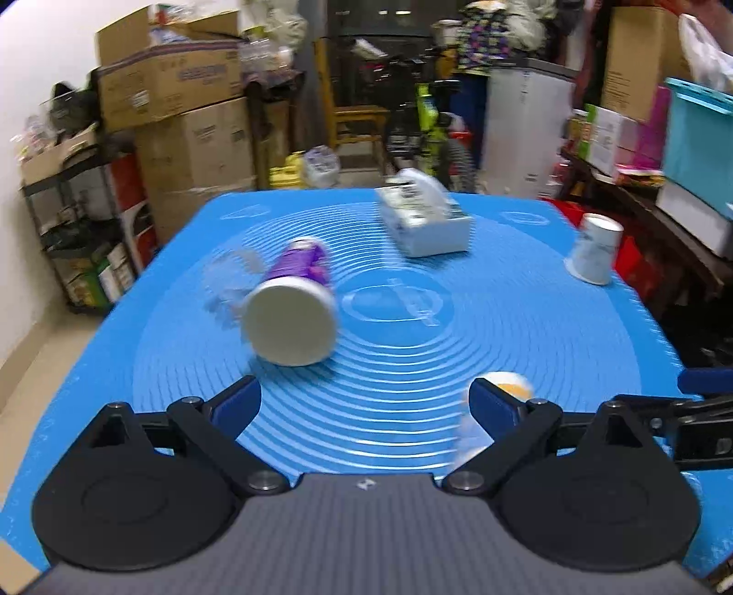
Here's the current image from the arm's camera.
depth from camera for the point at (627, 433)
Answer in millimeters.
69mm
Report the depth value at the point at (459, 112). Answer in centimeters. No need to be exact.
203cm
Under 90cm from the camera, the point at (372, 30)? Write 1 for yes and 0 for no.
0
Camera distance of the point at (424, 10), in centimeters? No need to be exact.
218cm
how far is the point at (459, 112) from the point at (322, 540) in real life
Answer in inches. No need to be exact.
97in
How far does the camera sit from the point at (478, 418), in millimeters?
131mm
